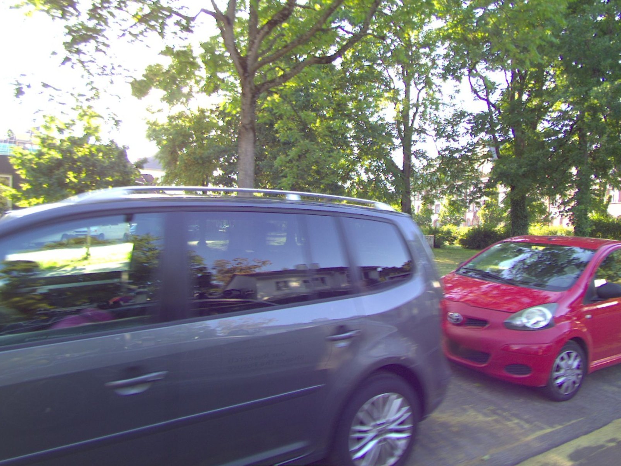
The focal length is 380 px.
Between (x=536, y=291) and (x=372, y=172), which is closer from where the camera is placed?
(x=536, y=291)

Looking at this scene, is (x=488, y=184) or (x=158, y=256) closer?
(x=158, y=256)

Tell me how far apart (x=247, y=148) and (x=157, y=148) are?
637 inches

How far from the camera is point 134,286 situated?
2.81 metres

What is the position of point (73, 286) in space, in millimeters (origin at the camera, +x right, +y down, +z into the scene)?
(-1750, 375, 2748)

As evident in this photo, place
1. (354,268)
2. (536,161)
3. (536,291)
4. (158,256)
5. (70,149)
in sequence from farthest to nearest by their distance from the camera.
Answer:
(536,161)
(70,149)
(536,291)
(354,268)
(158,256)

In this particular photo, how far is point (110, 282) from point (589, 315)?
437 cm

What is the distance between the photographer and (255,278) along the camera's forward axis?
2.42 metres

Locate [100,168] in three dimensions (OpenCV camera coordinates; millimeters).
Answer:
(-7503, -2213, 13328)

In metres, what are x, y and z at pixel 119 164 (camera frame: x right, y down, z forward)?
(-7.76, -2.68, 15.20)

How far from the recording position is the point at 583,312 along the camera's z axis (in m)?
3.79

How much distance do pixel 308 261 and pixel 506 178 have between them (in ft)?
50.0

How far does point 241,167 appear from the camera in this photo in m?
9.89

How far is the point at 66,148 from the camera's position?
40.6 feet

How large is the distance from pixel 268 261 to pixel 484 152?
83.9ft

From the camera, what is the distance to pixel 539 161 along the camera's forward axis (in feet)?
49.3

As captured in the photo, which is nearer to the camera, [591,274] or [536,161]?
[591,274]

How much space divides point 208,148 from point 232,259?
19.4m

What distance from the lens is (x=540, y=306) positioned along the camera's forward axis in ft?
12.1

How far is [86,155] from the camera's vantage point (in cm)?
1493

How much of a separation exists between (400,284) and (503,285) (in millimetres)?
2161

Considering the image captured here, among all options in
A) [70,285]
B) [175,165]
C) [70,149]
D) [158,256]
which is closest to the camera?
[158,256]

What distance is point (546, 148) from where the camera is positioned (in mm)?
15594
